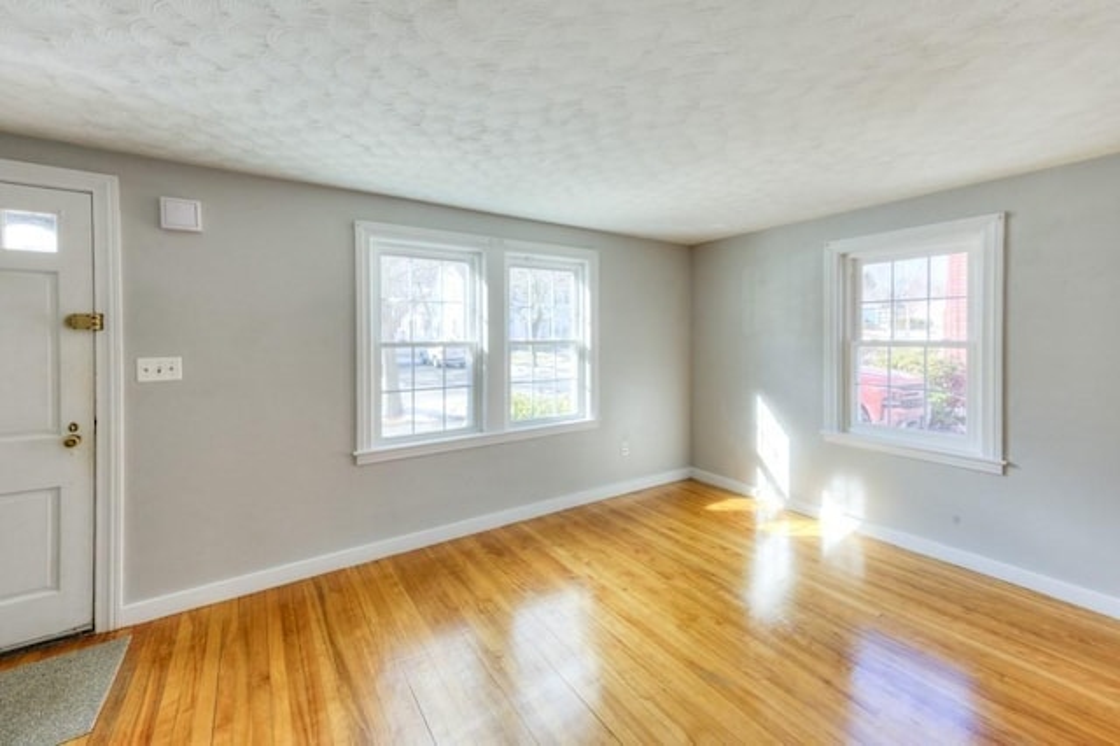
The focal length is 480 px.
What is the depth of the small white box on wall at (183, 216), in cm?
251.2
